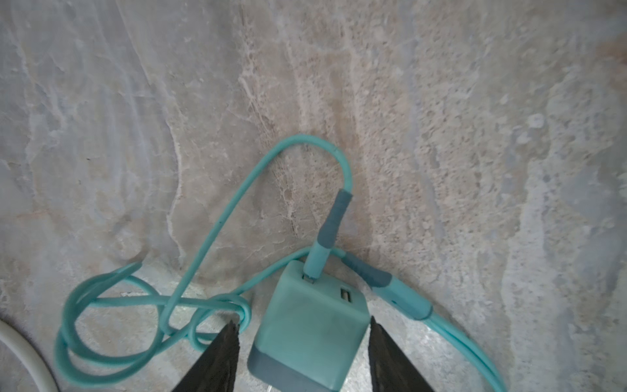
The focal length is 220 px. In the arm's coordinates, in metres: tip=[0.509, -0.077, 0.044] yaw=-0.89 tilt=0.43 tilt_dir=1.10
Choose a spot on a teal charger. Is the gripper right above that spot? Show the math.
Teal charger: at (316, 319)
Going straight down, the gripper lands at: (299, 337)
Offset right in the picture ≈ 0.007 m
Offset up in the picture ≈ 0.011 m
Picture right, in the arm's axes = (cos(yaw), sin(yaw)) = (cos(-0.89), sin(-0.89)) = (0.629, -0.777)
Picture up, in the arm's axes = (-sin(yaw), cos(yaw)) = (0.777, 0.629)
Move = offset right · picture right + offset up · picture up = 0.007 · (0.629, -0.777) + 0.011 · (0.777, 0.629) = (0.013, 0.001) m
New position = tip + move = (0.509, -0.077) + (0.013, 0.001) = (0.522, -0.076) m
Distance to move = √(0.013² + 0.001²) = 0.013 m
Lined up (within 0.02 m)? 0.013 < 0.02, so yes
